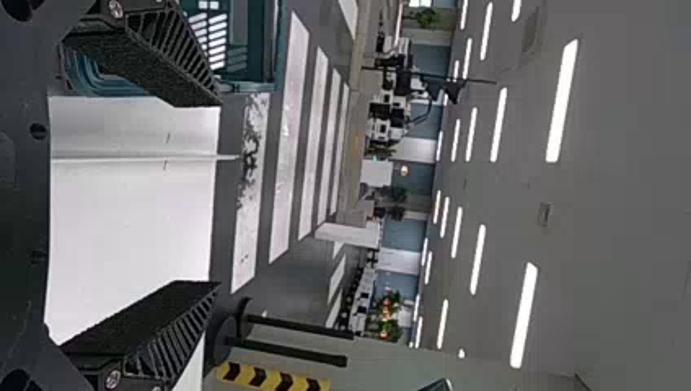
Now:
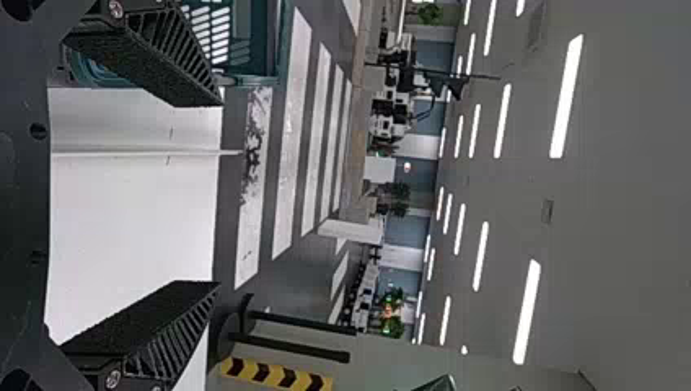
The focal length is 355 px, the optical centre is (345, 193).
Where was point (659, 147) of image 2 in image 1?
[653, 151]
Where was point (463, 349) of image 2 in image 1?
[460, 353]
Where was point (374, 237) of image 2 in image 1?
[371, 240]
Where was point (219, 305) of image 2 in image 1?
[216, 308]
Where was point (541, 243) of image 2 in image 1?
[538, 246]
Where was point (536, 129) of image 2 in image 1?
[533, 133]
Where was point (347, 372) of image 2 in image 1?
[344, 376]
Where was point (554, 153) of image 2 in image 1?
[550, 157]
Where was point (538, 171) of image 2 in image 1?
[535, 175]
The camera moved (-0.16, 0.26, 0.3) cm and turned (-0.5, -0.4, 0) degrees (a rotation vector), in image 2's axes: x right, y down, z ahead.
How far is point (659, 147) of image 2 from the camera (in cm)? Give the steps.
In image 1: (653, 151)
Lens distortion: small
Without the rotation = (653, 151) rotated by (0.5, 0.4, 0) degrees = (658, 148)
Shift in x = 658 − 659 = -1 px, too small to triangulate
Depth ≈ 227.7 cm
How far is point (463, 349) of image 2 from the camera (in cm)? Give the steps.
In image 1: (460, 353)
Lens distortion: small
Without the rotation = (460, 353) rotated by (0.5, 0.4, 0) degrees = (462, 350)
Shift in x = 462 − 463 = -1 px, too small to triangulate
Depth ≈ 653.6 cm
